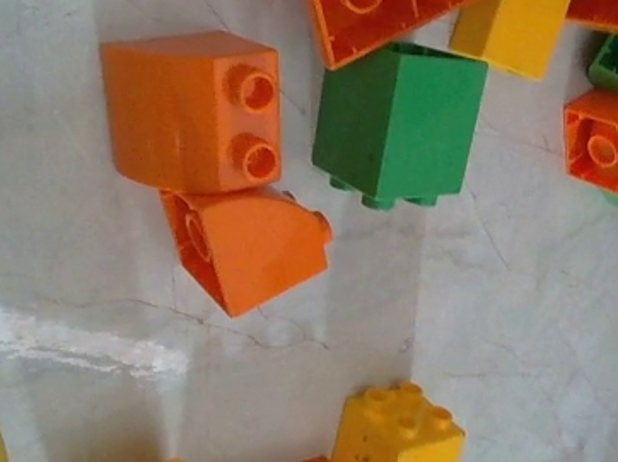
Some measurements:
1. Plotting raw top-origin pixel (x, y) centers on a standard y-up chart, which point sits nearer the chart's bottom, the green cube at column 402, row 106 or the yellow brick at column 507, row 29?
the yellow brick
2. If a printer prints this photo starting from its bottom edge, which of the yellow brick at column 507, row 29 or the green cube at column 402, row 106 gets printed first?
the green cube
3. When swapping the green cube at column 402, row 106 and the yellow brick at column 507, row 29, which object travels toward the right of the frame: the yellow brick at column 507, row 29 or the green cube at column 402, row 106?
the green cube
4. Reading across the image the way English is read, which one comes earlier, the green cube at column 402, row 106 or the yellow brick at column 507, row 29?
the green cube
